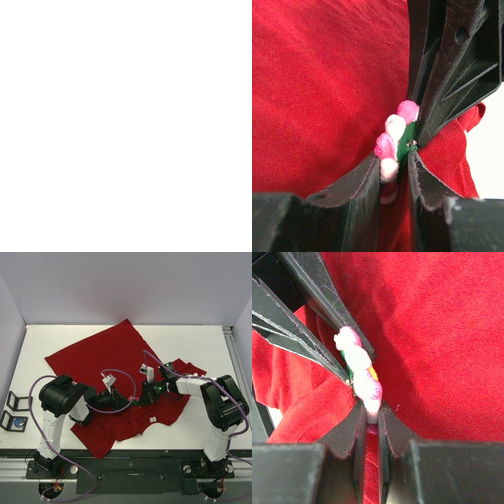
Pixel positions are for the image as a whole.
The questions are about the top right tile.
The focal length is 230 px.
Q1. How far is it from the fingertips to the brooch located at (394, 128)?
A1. About 25 mm.

